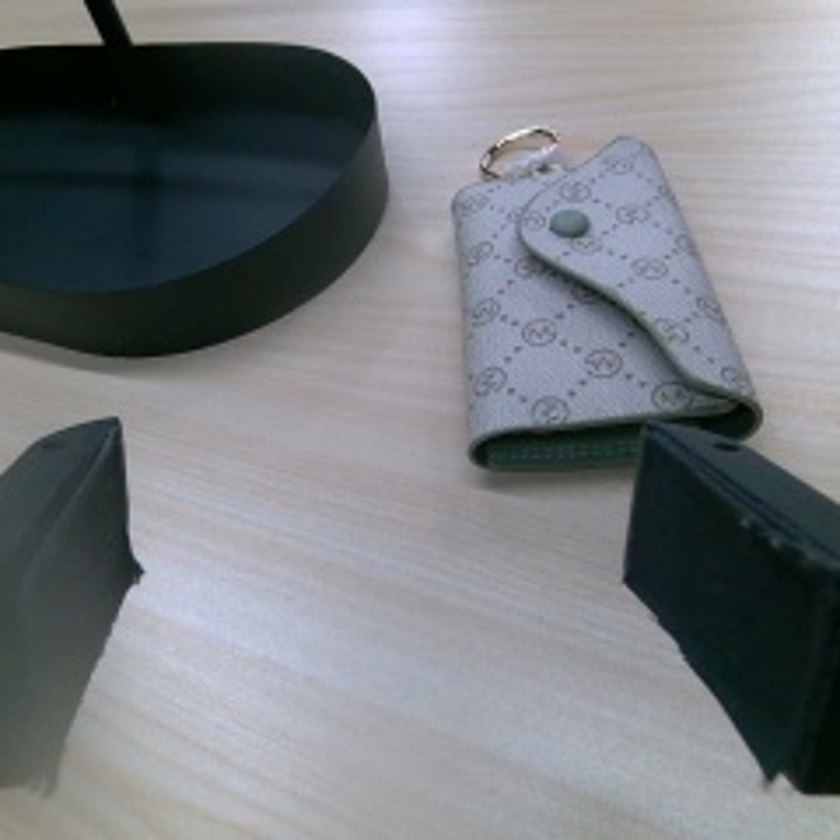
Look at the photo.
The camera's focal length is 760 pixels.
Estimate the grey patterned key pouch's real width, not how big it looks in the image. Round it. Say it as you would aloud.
six centimetres
